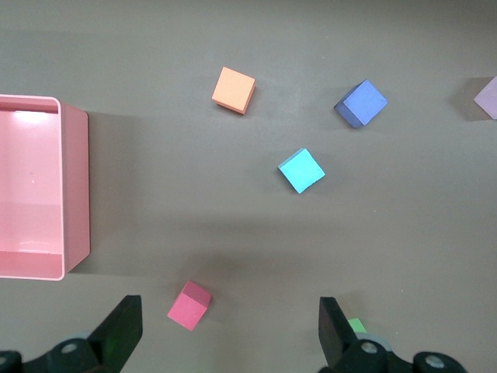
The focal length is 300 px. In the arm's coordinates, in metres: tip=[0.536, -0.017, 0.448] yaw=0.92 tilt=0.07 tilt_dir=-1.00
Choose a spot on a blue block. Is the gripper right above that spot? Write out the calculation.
Blue block: at (303, 171)
Spot straight below the gripper: (251, 186)
Error right in the picture ≈ 0.097 m
Error up in the picture ≈ 0.035 m
Picture right, in the arm's axes = (cos(yaw), sin(yaw)) = (cos(0.92), sin(0.92)) = (0.606, 0.796)
Picture up, in the arm's axes = (-sin(yaw), cos(yaw)) = (-0.796, 0.606)
Move = error right × picture right + error up × picture up = 0.097 × (0.606, 0.796) + 0.035 × (-0.796, 0.606) = (0.031, 0.098) m
New position = tip + move = (0.536, -0.017) + (0.031, 0.098) = (0.567, 0.081) m
Distance to move = √(0.031² + 0.098²) = 0.103 m
Lined up (within 0.02 m)? 0.103 ≥ 0.02, so no
